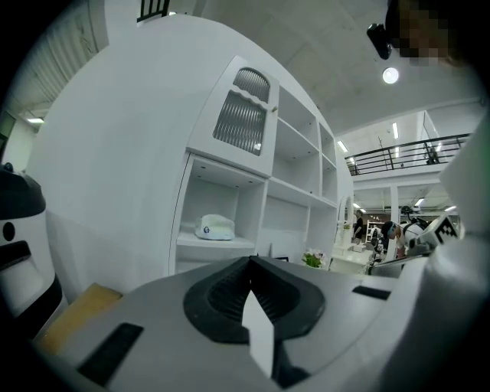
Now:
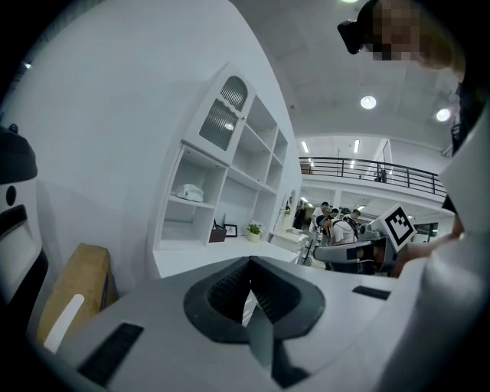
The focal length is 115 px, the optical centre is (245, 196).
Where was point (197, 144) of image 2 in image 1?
[214, 151]
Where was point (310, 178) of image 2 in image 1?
[360, 179]
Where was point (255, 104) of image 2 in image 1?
[282, 95]
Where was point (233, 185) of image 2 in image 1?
[278, 204]
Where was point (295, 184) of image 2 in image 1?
[348, 190]
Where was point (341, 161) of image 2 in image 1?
[387, 151]
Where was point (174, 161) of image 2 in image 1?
[180, 182]
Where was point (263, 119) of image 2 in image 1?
[298, 114]
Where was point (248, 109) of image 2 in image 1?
[276, 99]
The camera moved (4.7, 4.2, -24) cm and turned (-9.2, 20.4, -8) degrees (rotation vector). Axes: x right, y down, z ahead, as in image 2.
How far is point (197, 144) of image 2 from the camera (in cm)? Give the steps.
Match in image 1: (214, 151)
Lens distortion: too large to triangulate
Estimated depth ≈ 48.2 cm
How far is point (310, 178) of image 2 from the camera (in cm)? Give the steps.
Match in image 1: (360, 179)
Lens distortion: too large to triangulate
Estimated depth ≈ 427.9 cm
